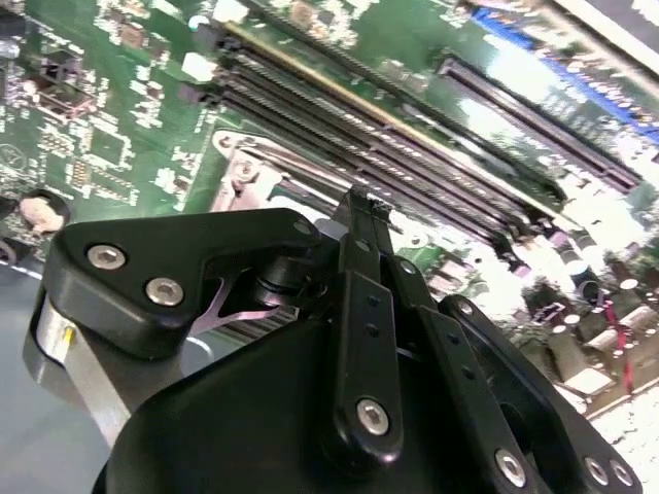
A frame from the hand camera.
What depth does the camera see the spot at pixel (605, 343) at?
Options: 194 millimetres | 347 millimetres | 108 millimetres | 61 millimetres

194 millimetres

So how far away from us is the spot at pixel (302, 451) in this picture?
Options: 61 millimetres | 15 millimetres | 30 millimetres | 123 millimetres

61 millimetres

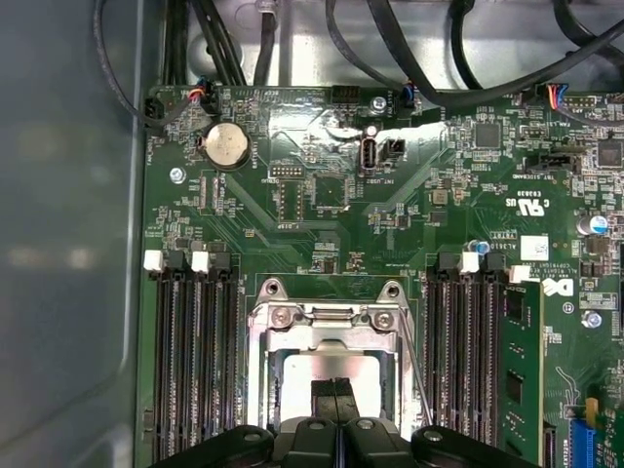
What depth does the camera see the spot at pixel (520, 289) at?
Options: 234 millimetres | 109 millimetres | 160 millimetres

160 millimetres

So how far away from us is the spot at pixel (558, 17) in this picture?
Options: 296 millimetres | 101 millimetres | 173 millimetres

173 millimetres

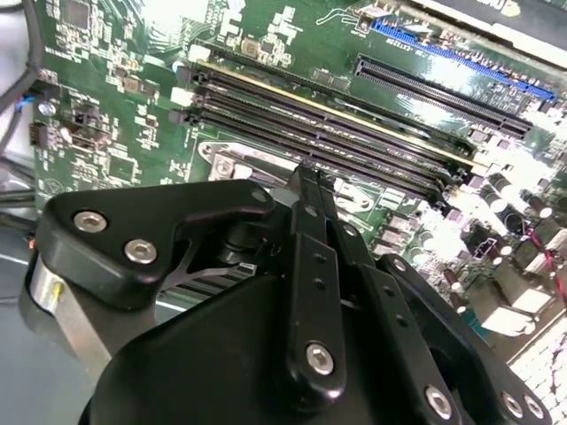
What depth does the camera see the spot at pixel (89, 19) at?
Options: 164 millimetres | 274 millimetres

164 millimetres

So how far away from us is the spot at pixel (421, 131) in this picture?
Options: 86 millimetres | 366 millimetres | 177 millimetres

177 millimetres

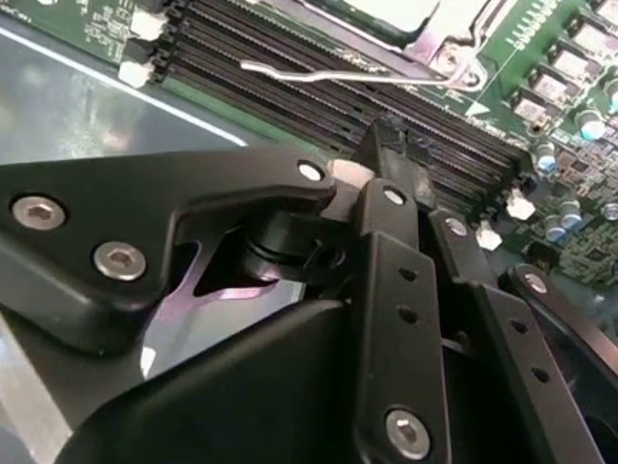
What depth does the camera see the spot at pixel (421, 29) at?
Options: 105 millimetres | 177 millimetres

177 millimetres

So how far away from us is the spot at pixel (270, 222) in this picture?
Options: 72 millimetres | 105 millimetres

105 millimetres

